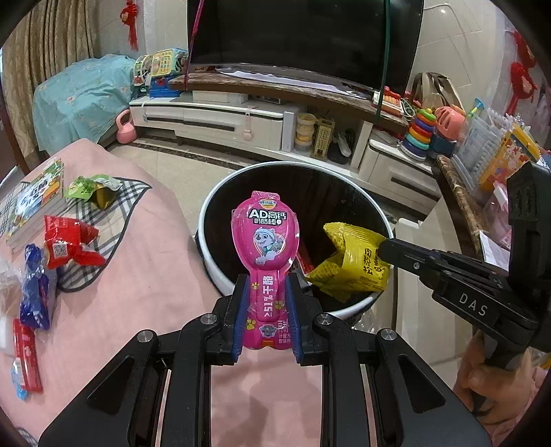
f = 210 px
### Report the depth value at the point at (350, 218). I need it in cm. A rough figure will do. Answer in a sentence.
The range from the camera to the point at (350, 218) is 26 cm.

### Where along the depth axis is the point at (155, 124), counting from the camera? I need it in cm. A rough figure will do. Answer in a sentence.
The depth of the point at (155, 124) is 117 cm.

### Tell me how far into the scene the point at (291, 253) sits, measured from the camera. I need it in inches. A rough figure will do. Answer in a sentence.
The distance from the camera to the point at (291, 253) is 5 in.

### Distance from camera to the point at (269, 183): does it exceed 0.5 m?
no

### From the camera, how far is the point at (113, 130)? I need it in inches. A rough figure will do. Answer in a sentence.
The distance between the lens and the point at (113, 130) is 45 in.

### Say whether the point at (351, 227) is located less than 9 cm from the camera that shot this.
no

